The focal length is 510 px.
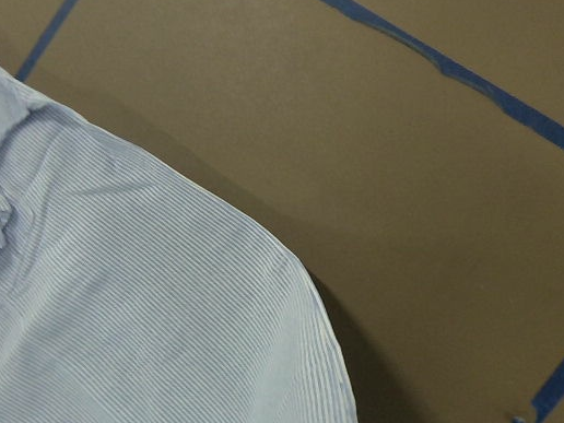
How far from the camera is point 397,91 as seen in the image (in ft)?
0.945

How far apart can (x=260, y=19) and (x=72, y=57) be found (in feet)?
0.468

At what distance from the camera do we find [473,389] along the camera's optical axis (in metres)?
0.251

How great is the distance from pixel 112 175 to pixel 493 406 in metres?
0.268

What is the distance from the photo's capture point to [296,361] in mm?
226

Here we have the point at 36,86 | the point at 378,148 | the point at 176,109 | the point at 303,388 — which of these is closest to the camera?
the point at 303,388

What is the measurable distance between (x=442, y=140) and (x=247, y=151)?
0.116 m

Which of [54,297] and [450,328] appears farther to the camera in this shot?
[54,297]

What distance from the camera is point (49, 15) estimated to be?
0.383 meters

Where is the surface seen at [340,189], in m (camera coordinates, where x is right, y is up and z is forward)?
(0.034, 0.013, 0.290)

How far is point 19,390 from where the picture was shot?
1.108ft

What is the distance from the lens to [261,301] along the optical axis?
0.294 metres

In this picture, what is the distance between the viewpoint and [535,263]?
0.822 feet

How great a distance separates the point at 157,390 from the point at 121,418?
0.026m

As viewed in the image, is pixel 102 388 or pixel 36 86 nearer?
pixel 102 388

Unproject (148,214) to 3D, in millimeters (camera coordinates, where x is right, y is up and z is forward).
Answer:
(-85, -2, 329)

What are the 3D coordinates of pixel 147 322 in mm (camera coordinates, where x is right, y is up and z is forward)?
(-84, -70, 318)

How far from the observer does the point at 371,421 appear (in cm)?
26.5

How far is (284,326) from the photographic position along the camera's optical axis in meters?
0.271

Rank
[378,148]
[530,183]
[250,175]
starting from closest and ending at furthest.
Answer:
[530,183], [378,148], [250,175]

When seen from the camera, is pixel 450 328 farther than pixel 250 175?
No

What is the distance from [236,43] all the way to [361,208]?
0.445 ft

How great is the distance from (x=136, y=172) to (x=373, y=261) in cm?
16.5
